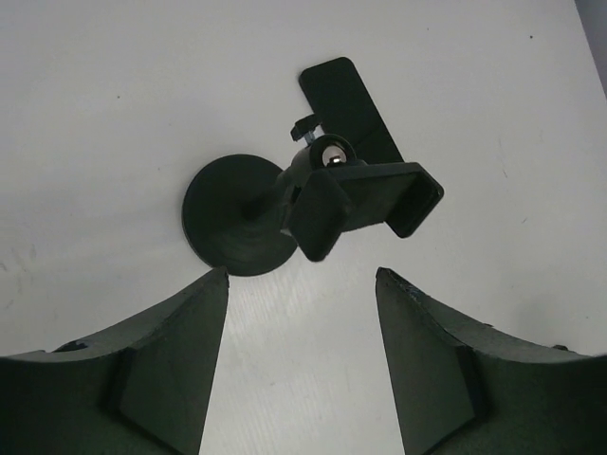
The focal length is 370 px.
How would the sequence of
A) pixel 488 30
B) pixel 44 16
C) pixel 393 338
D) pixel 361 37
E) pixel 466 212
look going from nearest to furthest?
pixel 393 338 → pixel 44 16 → pixel 361 37 → pixel 466 212 → pixel 488 30

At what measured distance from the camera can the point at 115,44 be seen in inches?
12.51

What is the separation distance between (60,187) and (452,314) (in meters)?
0.307

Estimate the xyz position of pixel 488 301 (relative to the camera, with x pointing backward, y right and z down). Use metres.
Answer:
(-0.450, 0.223, 0.083)

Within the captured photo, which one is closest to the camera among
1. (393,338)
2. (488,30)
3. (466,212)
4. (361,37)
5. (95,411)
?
(95,411)

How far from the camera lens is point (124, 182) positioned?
30.9cm

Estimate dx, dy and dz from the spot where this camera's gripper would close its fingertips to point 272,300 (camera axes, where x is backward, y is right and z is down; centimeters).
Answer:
(-19.7, -2.9, 4.5)

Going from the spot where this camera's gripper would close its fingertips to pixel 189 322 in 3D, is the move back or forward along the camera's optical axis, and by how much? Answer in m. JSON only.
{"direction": "back", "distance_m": 0.047}

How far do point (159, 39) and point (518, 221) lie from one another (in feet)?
1.536

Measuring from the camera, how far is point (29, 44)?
0.962 feet

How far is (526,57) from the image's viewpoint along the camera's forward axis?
53.5 cm

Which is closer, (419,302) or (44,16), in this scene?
(419,302)

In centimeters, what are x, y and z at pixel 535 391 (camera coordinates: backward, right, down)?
(-4.9, 3.1, 2.1)

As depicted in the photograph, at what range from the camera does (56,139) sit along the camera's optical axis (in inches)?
11.52

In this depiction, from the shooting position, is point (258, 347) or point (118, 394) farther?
point (258, 347)

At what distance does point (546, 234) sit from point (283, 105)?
0.400 metres

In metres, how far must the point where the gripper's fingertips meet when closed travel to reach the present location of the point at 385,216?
0.069

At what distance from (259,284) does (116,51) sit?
23.8 cm

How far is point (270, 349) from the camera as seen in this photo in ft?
1.115

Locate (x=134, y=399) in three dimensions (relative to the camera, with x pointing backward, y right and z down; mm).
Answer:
(-70, -33, 32)

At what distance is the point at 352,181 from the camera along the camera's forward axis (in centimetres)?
15.5

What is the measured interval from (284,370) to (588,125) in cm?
59.6

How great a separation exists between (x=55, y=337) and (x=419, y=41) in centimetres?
49.1

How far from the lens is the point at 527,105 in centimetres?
52.3

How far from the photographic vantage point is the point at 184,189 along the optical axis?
0.327 meters

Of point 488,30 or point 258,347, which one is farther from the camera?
point 488,30

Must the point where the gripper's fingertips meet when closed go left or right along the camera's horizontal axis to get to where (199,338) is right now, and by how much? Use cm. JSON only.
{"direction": "left", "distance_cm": 3.0}
